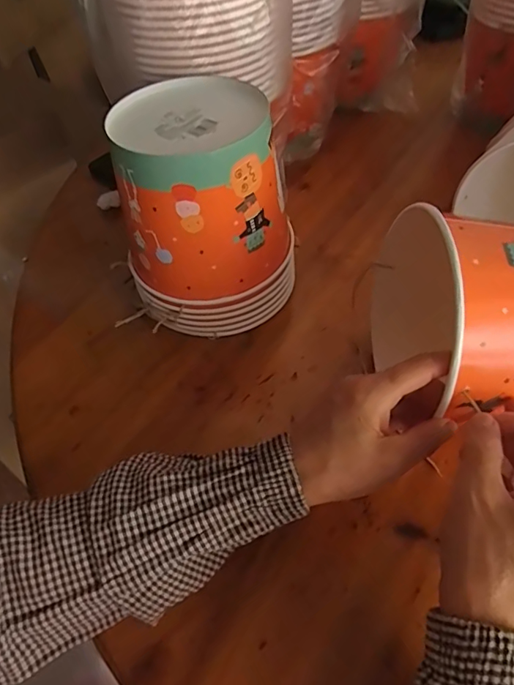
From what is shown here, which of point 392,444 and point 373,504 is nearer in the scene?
point 392,444

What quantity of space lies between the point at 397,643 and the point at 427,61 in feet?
2.889

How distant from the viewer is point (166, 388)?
1.415ft

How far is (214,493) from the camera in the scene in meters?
0.292

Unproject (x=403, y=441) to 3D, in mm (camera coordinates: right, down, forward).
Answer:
(90, 61, 294)

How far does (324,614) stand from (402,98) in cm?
70.2

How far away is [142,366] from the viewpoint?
451mm

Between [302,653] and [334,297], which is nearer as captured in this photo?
[302,653]

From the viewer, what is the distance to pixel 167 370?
17.58 inches

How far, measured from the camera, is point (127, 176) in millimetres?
365

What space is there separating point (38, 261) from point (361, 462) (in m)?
0.489

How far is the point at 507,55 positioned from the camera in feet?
1.938

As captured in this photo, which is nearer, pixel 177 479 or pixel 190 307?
pixel 177 479

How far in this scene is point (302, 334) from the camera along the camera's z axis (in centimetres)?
46.5

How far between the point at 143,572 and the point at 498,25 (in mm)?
693

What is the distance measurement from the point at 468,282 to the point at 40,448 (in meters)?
0.346

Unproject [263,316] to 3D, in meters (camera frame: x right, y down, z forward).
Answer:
(0.006, -0.026, 0.470)

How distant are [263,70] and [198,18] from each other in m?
0.087

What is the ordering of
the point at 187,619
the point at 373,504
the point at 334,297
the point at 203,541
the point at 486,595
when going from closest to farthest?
the point at 486,595 → the point at 203,541 → the point at 187,619 → the point at 373,504 → the point at 334,297

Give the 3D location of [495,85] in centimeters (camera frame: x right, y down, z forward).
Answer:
(31.1, -33.6, 62.4)

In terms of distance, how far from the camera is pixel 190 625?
0.311 meters

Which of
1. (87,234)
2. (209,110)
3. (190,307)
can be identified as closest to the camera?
(209,110)

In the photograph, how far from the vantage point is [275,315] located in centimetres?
47.9
